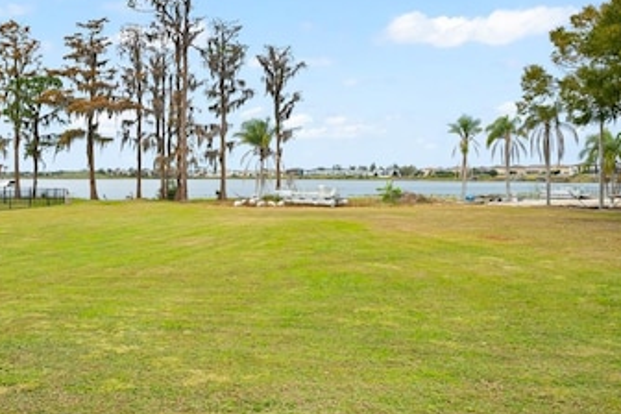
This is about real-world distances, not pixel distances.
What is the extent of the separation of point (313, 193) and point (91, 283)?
2965 cm

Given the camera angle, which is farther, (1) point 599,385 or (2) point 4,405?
(1) point 599,385

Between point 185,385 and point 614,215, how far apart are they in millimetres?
30025

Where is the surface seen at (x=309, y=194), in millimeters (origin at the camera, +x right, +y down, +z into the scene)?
(-109, -738, 40291)

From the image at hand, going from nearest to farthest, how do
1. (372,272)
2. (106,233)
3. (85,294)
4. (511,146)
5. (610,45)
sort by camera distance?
(85,294), (372,272), (106,233), (610,45), (511,146)

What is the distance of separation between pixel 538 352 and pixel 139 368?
4.29 metres

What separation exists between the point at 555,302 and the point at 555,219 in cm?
2010

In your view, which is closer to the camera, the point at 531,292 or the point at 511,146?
the point at 531,292

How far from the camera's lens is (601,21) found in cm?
3006

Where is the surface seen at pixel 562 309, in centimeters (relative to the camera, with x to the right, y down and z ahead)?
(359, 146, 991)

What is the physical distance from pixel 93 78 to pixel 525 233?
35.3 metres

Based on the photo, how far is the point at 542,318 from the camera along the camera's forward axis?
930 centimetres

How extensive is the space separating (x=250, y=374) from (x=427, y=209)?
103 feet

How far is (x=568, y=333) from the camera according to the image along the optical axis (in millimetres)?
8469

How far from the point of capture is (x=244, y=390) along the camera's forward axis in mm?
5940

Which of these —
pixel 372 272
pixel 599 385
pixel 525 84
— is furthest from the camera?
pixel 525 84

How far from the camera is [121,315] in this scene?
29.3 feet

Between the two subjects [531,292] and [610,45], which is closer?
[531,292]

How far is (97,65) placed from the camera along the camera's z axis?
47304mm

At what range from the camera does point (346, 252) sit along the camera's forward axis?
16.0 m

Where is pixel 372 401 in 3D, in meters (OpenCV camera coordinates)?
(0.51, 1.65, 5.78)

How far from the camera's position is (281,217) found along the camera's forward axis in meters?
28.9

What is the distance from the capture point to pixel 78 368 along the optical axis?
6457mm
